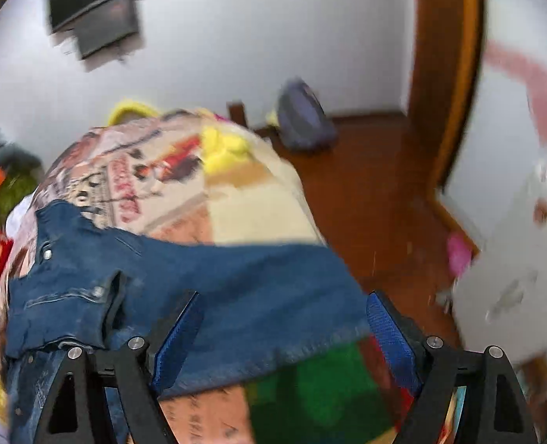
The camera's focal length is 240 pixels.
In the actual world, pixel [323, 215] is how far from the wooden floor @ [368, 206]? Roughly 23.8 cm in a straight line.
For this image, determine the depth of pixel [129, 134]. That's 66.8 cm.
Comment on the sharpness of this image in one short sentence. The gripper and nearby denim are fairly clear, while the background is blurry.
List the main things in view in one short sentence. In view are a two-jawed gripper, blue denim clothing, a patterned bed cover, a dark bag-like object on a reddish-brown floor, a brown door frame and pale walls.
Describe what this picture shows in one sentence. A gripper with two dark jaws and blue pads reaches over a bed with a patterned cover, where blue denim clothing is laid out, in a room with a reddish-brown floor and pale walls.
